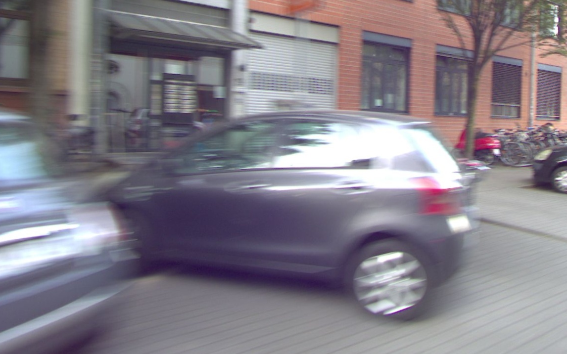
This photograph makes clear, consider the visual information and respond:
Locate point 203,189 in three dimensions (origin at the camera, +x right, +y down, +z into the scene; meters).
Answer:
(-0.65, 0.09, 4.18)

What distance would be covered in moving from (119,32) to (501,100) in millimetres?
15240

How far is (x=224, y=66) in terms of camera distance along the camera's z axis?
13280 mm

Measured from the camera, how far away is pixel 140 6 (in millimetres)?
11622

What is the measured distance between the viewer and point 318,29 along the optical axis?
14.1 m

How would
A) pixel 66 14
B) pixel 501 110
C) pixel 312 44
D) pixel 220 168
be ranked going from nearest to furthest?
pixel 220 168 < pixel 66 14 < pixel 312 44 < pixel 501 110

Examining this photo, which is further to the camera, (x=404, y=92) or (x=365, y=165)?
(x=404, y=92)

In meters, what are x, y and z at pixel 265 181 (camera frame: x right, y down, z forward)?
(-0.14, 0.03, 3.98)

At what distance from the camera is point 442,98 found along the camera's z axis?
17.6 meters

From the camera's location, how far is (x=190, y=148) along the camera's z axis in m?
4.39

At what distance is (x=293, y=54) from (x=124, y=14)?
15.3 ft

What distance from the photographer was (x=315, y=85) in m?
14.3

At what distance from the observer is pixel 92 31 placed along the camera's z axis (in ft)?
35.5

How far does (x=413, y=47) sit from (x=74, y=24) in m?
10.6

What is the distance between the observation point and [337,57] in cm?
1469

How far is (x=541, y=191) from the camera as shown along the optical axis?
9.34 metres

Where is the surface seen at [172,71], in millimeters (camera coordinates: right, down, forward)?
(-2703, -2504, 12249)

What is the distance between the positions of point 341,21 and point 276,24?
7.48 feet

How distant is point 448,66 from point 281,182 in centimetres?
1546

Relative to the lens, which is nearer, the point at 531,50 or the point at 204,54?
the point at 204,54

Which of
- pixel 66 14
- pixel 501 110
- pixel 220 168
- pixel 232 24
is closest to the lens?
pixel 220 168

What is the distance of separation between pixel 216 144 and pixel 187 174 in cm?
35
